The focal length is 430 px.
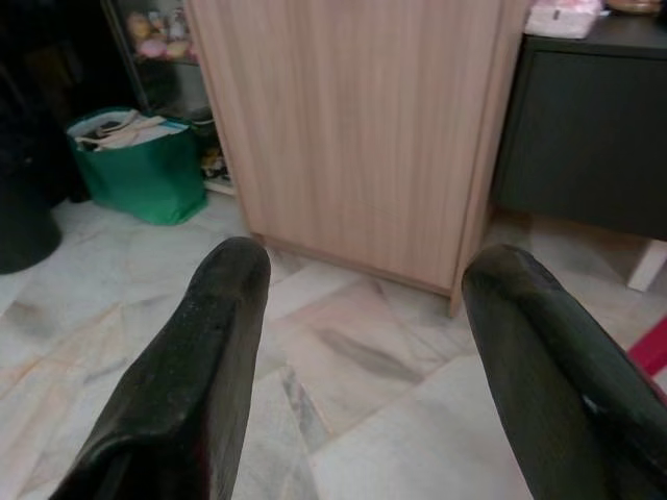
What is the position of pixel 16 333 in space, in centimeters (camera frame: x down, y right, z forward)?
(21.3, -78.8, 103.3)

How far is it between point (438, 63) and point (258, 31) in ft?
1.075

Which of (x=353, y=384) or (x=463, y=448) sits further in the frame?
(x=353, y=384)

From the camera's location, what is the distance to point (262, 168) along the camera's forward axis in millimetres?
968

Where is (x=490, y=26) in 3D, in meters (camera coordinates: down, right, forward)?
(-0.305, 0.211, 0.584)

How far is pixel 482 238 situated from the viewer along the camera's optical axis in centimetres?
105.8

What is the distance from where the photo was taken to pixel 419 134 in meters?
0.741

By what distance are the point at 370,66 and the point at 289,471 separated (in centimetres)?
72.3

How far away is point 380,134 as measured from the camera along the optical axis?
77.6cm

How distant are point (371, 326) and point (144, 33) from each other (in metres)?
1.053

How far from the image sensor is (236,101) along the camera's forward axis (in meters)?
0.877

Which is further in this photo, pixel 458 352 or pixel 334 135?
pixel 458 352

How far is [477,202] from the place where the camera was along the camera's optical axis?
0.803 meters

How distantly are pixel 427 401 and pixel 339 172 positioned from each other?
498 millimetres

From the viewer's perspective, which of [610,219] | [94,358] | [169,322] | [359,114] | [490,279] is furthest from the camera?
[94,358]

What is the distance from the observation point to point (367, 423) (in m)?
0.824

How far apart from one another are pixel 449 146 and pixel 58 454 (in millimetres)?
930

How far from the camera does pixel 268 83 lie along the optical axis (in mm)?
814

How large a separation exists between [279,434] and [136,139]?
932 mm

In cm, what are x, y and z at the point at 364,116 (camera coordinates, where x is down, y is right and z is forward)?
(-23.6, 4.8, 76.5)

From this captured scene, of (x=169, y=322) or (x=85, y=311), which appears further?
(x=85, y=311)

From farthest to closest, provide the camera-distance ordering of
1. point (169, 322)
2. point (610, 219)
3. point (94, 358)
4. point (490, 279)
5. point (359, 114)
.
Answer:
point (94, 358) → point (610, 219) → point (359, 114) → point (490, 279) → point (169, 322)

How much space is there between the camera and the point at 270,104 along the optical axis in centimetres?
84.3
